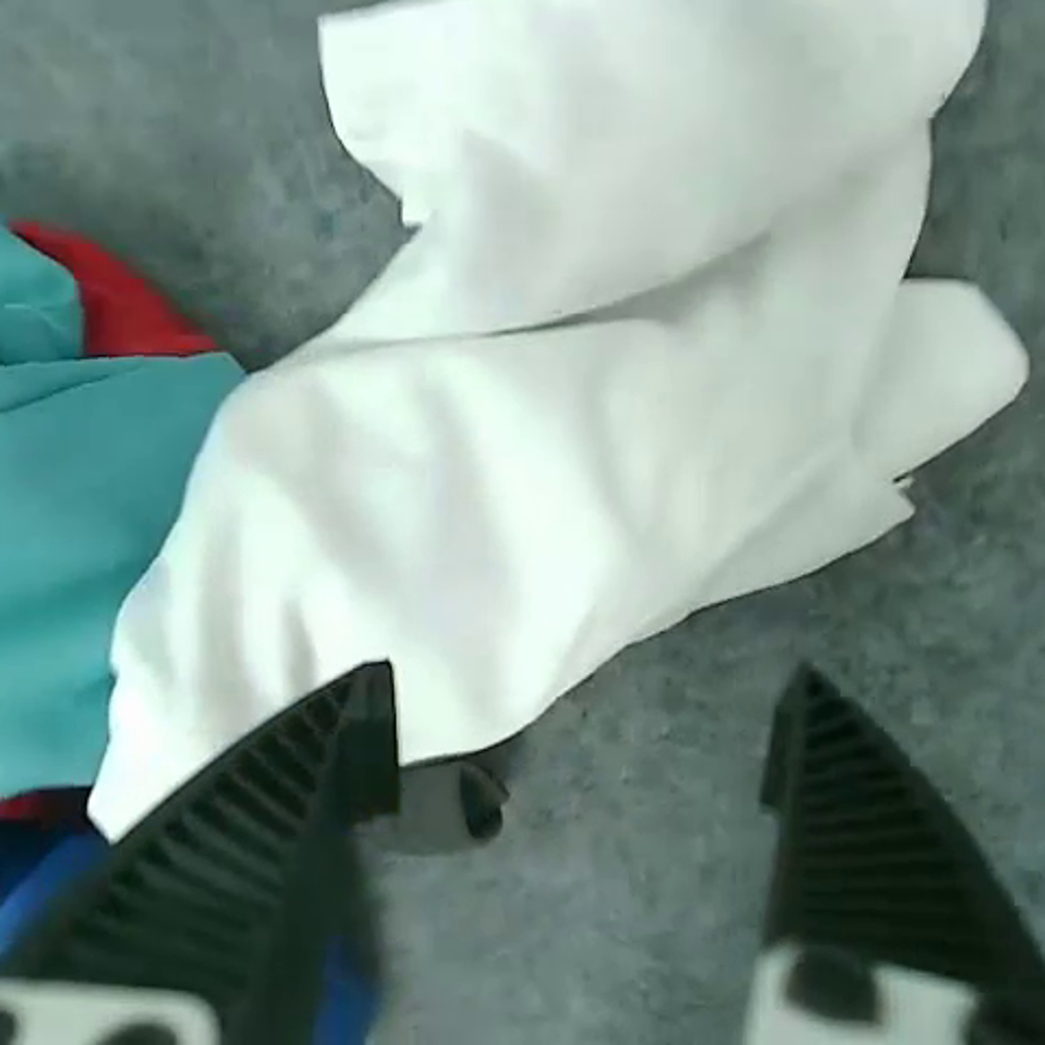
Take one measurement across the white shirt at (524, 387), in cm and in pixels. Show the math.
Physical size ~ 18.8 cm
Edges: (213, 424), (1013, 331)
Size in the image = sqrt((1013 - 213)**2 + (424 - 331)**2) = 805 px
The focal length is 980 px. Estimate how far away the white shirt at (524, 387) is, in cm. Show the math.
Distance from the camera = focal length * physical size / size in the image = 980 * 18.8 / 805 = 22.9 cm
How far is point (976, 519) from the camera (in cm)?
25.3
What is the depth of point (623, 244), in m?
0.22
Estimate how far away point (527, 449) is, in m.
0.21
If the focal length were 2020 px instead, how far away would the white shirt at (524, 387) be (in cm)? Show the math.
Distance from the camera = focal length * physical size / size in the image = 2020 * 18.8 / 805 = 47.2 cm
